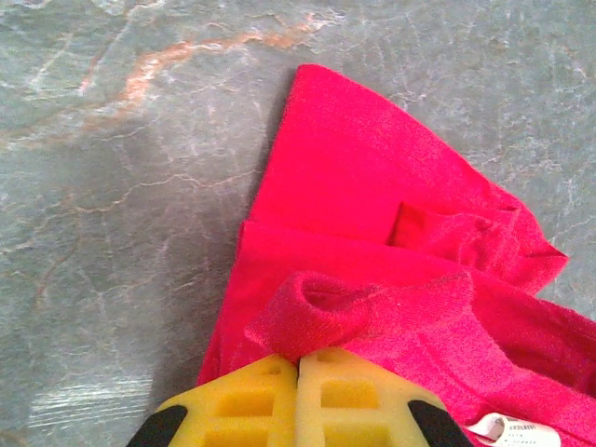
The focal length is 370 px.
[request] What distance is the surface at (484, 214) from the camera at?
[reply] about 218mm
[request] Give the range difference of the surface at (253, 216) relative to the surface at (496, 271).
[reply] about -62mm
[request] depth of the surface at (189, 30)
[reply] about 137mm
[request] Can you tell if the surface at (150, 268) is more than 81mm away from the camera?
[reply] yes
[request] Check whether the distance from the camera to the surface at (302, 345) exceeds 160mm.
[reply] no
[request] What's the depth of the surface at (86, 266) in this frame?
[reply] about 137mm
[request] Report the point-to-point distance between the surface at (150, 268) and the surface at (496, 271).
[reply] about 197mm
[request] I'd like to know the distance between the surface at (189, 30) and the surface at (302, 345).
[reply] about 122mm
